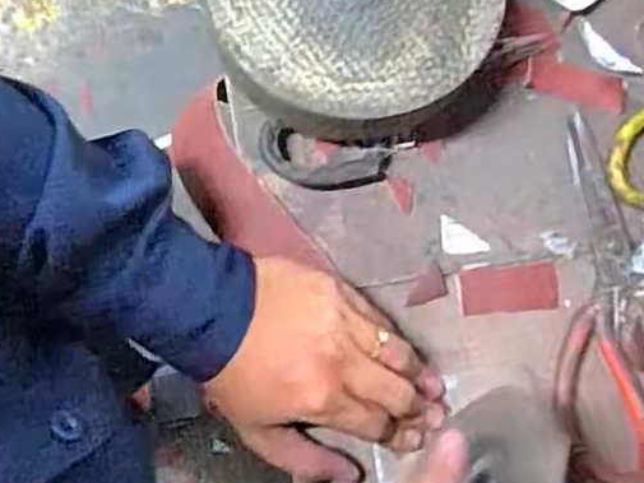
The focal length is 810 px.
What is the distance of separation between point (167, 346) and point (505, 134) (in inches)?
9.29

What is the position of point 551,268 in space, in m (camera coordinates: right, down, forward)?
(0.135, 0.015, 0.492)

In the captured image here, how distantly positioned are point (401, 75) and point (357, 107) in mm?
31

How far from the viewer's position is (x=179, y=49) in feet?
4.679

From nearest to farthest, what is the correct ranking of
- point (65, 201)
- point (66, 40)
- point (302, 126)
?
1. point (65, 201)
2. point (302, 126)
3. point (66, 40)

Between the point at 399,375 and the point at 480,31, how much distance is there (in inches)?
7.49

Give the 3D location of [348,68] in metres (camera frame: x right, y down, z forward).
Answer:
(0.014, -0.094, 0.432)

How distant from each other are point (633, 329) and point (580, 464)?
0.082 meters

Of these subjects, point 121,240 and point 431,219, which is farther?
point 431,219

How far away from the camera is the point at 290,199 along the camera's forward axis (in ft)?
1.570

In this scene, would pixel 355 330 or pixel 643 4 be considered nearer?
pixel 355 330

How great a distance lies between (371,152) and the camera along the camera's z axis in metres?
0.472

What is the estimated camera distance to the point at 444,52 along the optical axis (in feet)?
1.434

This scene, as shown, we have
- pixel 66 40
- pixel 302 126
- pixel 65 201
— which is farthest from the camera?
pixel 66 40

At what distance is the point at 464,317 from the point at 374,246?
68mm

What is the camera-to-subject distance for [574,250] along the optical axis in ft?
1.614

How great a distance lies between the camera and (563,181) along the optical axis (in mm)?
494

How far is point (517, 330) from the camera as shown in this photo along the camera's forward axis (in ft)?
1.610

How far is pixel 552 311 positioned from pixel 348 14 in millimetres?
210

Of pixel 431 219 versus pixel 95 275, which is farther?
pixel 431 219

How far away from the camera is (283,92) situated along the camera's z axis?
1.403 ft

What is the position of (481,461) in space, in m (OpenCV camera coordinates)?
(0.080, 0.111, 0.436)

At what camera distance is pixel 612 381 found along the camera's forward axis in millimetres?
486
